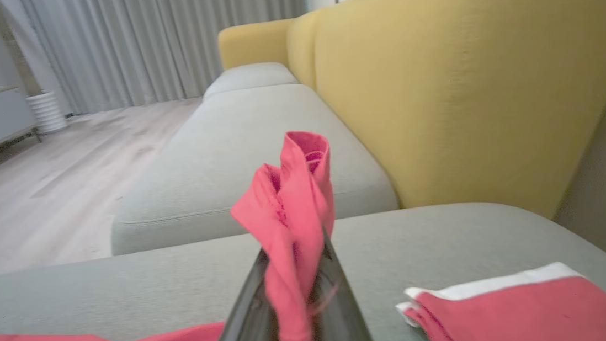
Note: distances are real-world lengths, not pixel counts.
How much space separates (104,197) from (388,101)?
53.05 inches

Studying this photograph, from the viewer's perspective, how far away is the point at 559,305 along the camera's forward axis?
0.597 ft

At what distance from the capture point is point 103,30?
2.951m

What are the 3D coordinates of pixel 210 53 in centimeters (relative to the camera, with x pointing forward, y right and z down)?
(320.3, -105.4, -133.1)

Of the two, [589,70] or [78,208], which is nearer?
[589,70]

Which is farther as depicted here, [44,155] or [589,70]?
[44,155]

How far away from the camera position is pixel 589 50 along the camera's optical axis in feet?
1.256

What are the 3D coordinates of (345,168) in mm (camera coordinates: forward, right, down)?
(540, 83, -3)

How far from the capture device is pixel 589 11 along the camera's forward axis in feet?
1.198

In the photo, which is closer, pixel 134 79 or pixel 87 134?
pixel 87 134

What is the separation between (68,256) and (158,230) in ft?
2.424

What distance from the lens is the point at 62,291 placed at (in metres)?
0.274

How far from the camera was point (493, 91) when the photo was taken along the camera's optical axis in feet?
1.303

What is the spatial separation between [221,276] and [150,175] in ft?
1.338

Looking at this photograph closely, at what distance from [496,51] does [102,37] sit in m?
3.780

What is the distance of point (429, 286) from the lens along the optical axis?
9.52 inches

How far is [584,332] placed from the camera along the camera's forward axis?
163mm

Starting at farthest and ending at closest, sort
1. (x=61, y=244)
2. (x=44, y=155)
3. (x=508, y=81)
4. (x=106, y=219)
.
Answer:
(x=44, y=155) > (x=106, y=219) > (x=61, y=244) > (x=508, y=81)

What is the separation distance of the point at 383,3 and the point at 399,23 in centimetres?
13.3

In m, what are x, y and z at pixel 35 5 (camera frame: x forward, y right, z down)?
(2.748, -2.763, -1.722)

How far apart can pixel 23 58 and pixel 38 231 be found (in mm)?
2328

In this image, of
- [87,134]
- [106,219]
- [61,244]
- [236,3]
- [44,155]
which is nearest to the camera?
[61,244]

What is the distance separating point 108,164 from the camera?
1649 millimetres
